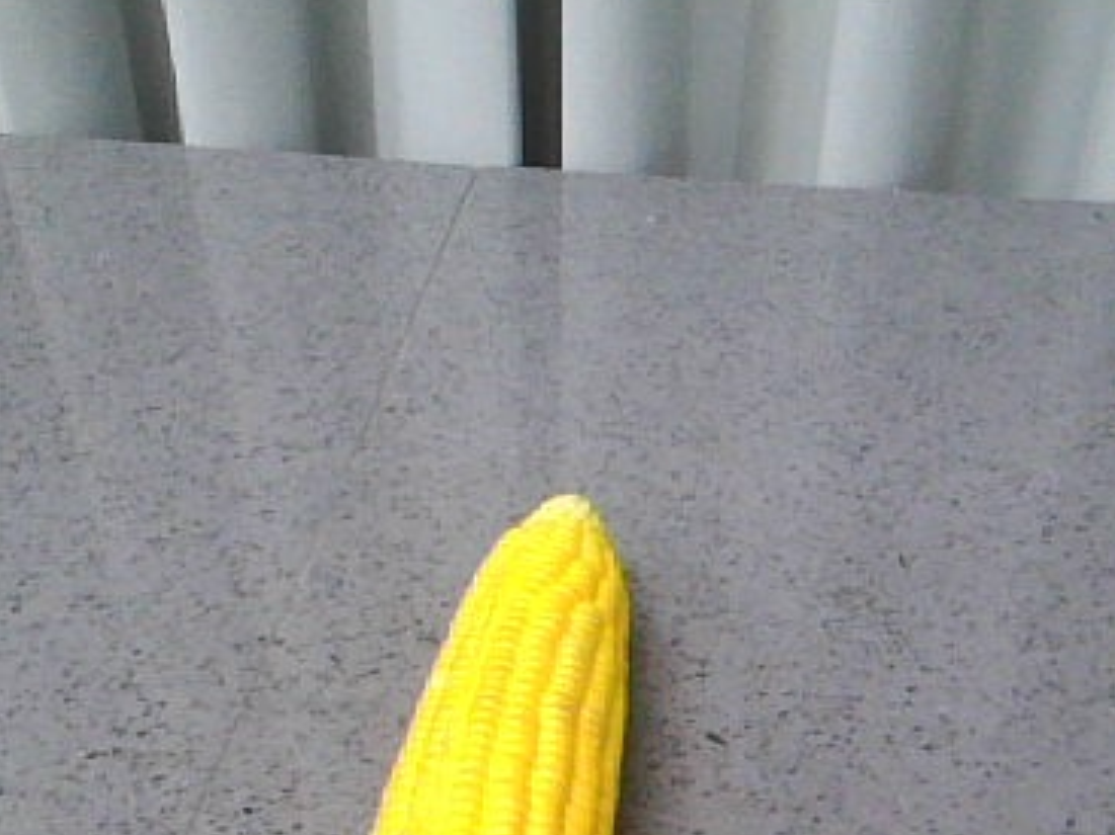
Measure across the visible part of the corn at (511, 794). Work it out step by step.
True size ≈ 4.7 cm
Opposite edges: (397, 766), (612, 820)
Apparent size = √((612 - 397)² + (820 - 766)²) = 222 px
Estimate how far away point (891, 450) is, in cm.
49.4
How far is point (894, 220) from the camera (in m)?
0.636
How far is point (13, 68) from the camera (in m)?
0.667
